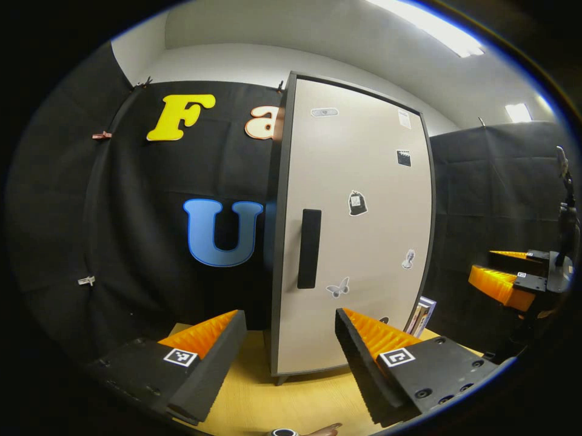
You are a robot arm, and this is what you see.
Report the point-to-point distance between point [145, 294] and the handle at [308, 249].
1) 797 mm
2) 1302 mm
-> 1)
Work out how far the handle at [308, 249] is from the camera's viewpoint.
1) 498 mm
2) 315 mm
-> 2)
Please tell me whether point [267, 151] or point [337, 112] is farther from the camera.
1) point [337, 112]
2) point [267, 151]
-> 2)
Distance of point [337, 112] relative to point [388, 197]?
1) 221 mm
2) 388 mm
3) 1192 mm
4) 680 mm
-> 1)
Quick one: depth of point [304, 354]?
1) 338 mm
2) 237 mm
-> 1)
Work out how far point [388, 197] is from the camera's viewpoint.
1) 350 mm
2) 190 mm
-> 1)
